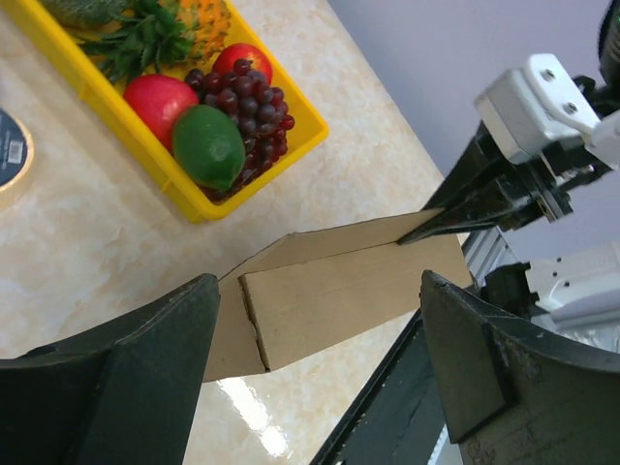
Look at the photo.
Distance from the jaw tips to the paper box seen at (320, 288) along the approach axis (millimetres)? About 57 mm
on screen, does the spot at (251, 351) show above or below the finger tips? Below
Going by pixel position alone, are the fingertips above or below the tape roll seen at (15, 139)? Below
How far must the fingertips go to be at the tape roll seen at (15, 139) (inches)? About 12.3 in
